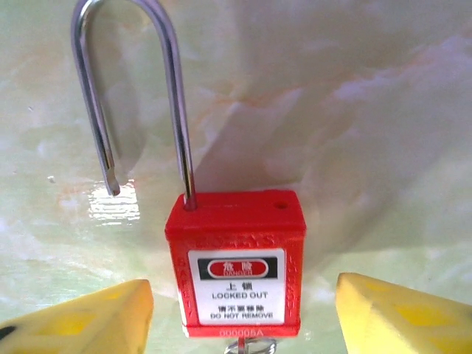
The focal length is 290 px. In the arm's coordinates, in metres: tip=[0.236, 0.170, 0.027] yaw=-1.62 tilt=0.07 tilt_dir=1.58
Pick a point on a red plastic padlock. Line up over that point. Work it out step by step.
Red plastic padlock: at (240, 276)
Spot straight below the gripper: (243, 290)
Gap right in the picture ≈ -0.001 m
Gap up in the picture ≈ 0.011 m
Picture right, in the arm's axes = (cos(yaw), sin(yaw)) = (cos(-1.62), sin(-1.62)) = (-0.049, -0.999)
Picture up, in the arm's axes = (-sin(yaw), cos(yaw)) = (0.999, -0.049)
Move = gap right · picture right + gap up · picture up = -0.001 · (-0.049, -0.999) + 0.011 · (0.999, -0.049) = (0.011, 0.000) m
Goal = tip + move = (0.236, 0.170) + (0.011, 0.000) = (0.247, 0.170) m
Length of the move = √(0.011² + 0.000²) = 0.011 m
Lined up to begin with (within 0.02 m)? 0.011 < 0.02, so yes
